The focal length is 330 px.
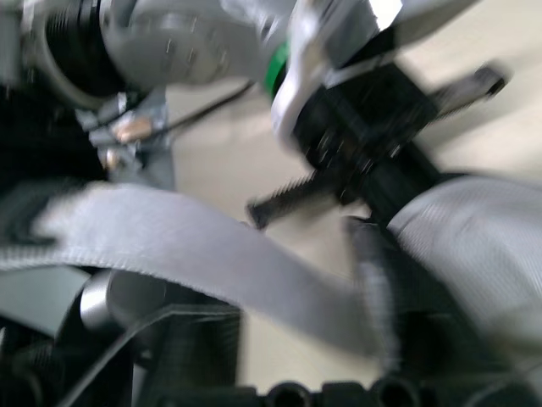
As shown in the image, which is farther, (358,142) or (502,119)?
(502,119)

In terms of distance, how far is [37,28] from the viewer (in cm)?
18.6

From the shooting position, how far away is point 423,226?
86 millimetres

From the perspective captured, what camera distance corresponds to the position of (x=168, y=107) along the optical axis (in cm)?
30.0

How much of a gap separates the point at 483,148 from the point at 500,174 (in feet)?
0.062

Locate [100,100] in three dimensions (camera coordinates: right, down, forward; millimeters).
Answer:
(-113, -70, 214)

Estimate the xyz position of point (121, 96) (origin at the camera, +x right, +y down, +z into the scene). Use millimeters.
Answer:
(-102, -75, 220)

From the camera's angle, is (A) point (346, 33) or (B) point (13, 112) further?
(B) point (13, 112)

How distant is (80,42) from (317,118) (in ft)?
0.471

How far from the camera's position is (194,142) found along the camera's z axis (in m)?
0.267

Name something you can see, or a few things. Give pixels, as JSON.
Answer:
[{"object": "woven strap", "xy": [196, 246]}]

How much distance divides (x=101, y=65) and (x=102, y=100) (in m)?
0.032

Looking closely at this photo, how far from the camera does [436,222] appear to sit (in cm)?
10.1

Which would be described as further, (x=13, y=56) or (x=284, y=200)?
(x=13, y=56)

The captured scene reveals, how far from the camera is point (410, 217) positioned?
9.2 cm

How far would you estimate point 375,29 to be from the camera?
0.287 ft

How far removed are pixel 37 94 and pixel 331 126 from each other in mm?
190

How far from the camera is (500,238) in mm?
87
